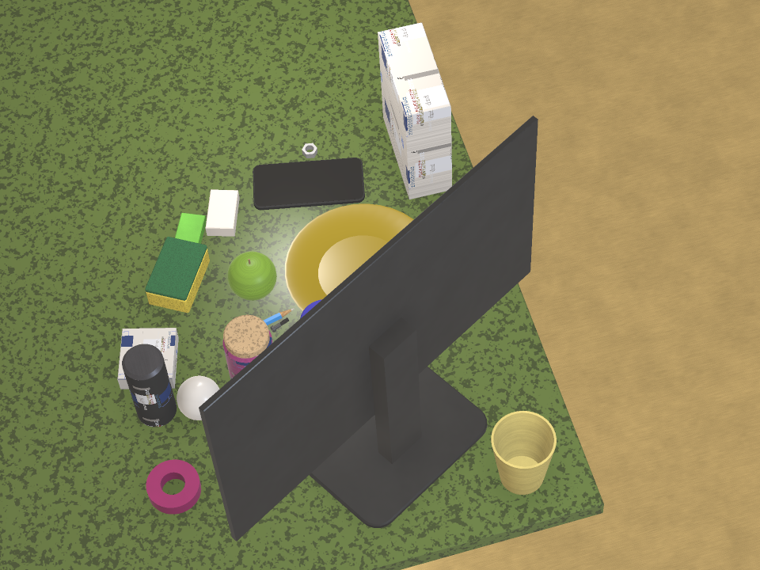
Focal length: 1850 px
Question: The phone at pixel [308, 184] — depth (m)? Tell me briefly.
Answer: It's roughly 2.64 m from the lens.

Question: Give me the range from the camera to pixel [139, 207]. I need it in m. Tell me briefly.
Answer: The depth is 2.64 m.

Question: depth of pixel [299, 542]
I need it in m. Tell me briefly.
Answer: Depth: 2.35 m.

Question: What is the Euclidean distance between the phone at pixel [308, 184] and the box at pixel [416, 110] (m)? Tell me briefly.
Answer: ~0.24 m

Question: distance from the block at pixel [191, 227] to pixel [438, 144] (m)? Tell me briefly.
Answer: I get 0.37 m.

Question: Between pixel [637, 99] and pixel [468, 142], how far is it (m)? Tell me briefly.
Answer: It's about 0.35 m.

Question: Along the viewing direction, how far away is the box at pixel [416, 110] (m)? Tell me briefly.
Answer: About 2.47 m from the camera.

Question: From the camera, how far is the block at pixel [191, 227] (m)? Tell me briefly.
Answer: The depth is 2.60 m.

